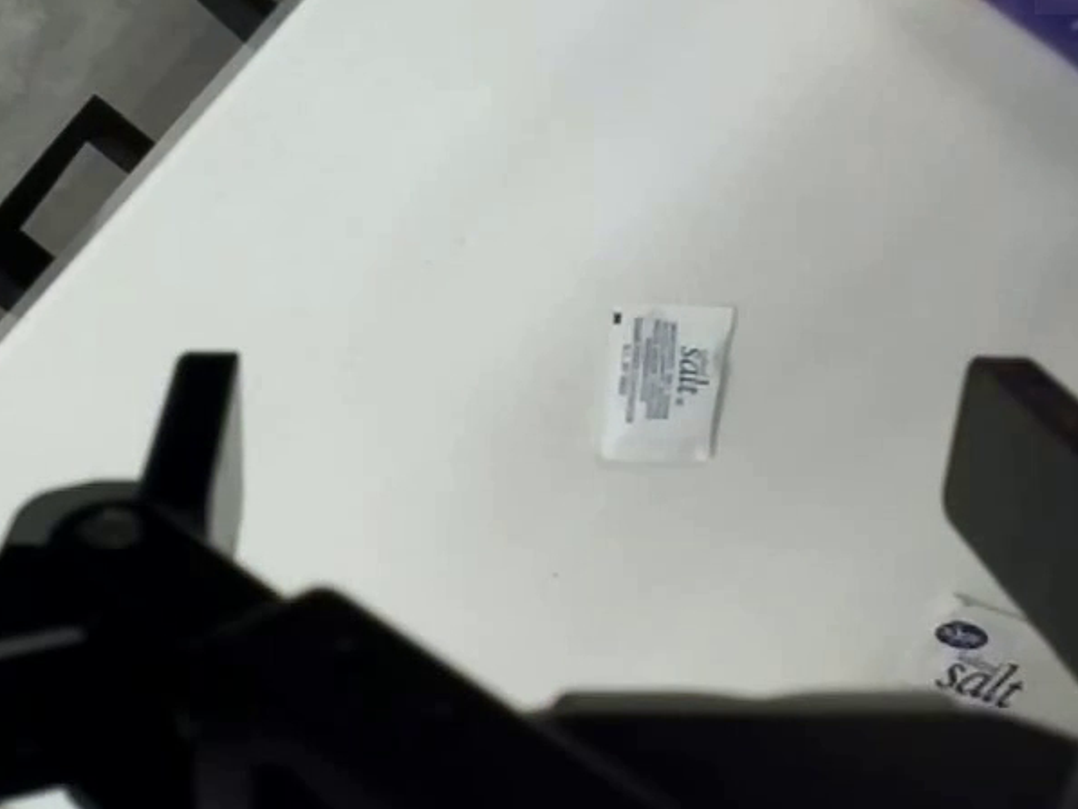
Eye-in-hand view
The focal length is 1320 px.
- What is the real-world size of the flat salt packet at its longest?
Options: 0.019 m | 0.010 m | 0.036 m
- 0.036 m
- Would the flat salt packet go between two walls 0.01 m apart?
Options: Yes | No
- No
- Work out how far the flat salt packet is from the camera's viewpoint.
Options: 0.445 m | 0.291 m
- 0.291 m
